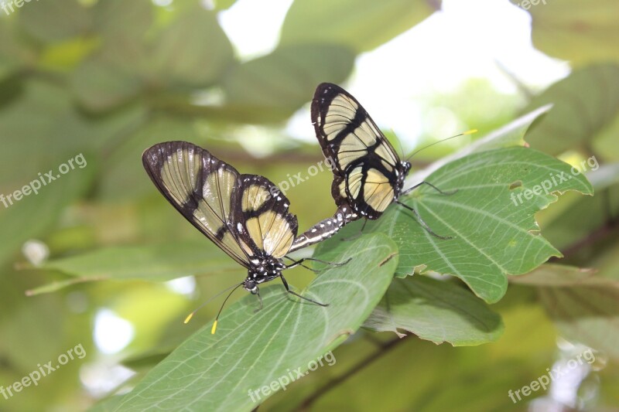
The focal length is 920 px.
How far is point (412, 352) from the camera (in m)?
0.284
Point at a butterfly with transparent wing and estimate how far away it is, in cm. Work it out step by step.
Location: (229, 211)
Edges: (155, 144), (325, 305)
Apparent size = √((325 - 155)² + (305 - 144)²) = 234 px
True size ≈ 6.0 cm
Depth = focal length · true size / apparent size = 920 · 6.0 / 234 = 23.6 cm
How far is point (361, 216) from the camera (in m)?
0.243
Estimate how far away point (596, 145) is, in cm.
32.7
